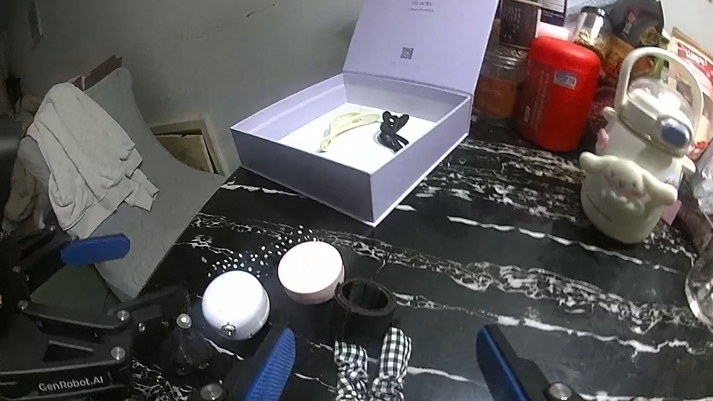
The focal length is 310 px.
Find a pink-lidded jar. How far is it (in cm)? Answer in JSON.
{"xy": [311, 273], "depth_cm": 22.7}
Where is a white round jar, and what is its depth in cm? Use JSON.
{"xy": [235, 298], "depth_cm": 19.7}
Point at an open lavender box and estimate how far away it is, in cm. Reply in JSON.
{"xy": [347, 170], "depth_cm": 25.9}
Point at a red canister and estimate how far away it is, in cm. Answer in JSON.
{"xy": [559, 94], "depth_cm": 31.7}
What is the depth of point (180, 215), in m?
0.73
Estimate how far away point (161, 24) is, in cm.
54.7
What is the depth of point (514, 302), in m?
0.23
